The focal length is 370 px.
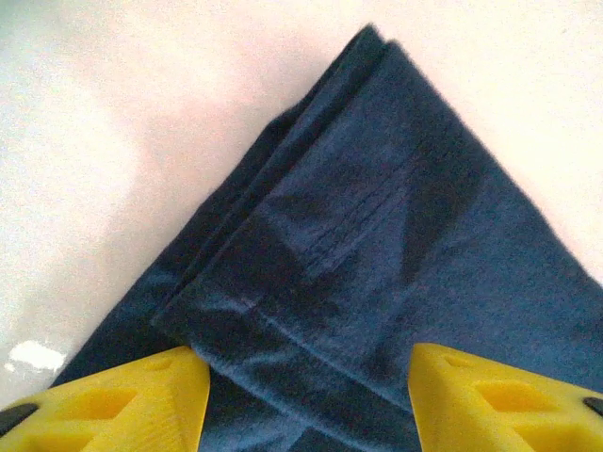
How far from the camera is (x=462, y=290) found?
119mm

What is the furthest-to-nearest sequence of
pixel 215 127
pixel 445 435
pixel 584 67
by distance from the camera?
pixel 584 67 > pixel 215 127 > pixel 445 435

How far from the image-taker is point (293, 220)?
0.098 m

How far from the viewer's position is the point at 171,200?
0.093 meters

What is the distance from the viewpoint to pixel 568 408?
0.061 meters

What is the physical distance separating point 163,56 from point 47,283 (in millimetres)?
62

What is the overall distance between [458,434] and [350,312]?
4.6 cm

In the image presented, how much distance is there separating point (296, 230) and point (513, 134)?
7.4cm

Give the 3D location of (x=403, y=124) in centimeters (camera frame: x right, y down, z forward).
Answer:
(2.8, -2.8, 10.2)

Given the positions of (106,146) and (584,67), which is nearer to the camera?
(106,146)

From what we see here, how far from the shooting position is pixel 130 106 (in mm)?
87

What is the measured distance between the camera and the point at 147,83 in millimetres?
86

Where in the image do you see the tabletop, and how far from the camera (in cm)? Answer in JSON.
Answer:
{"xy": [114, 141], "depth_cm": 8.7}

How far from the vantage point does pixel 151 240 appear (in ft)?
0.308

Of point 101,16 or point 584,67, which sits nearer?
point 101,16

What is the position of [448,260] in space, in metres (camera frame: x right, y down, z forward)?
(0.046, 0.011, 0.115)

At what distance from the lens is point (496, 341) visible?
0.418 feet

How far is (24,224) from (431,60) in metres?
0.112
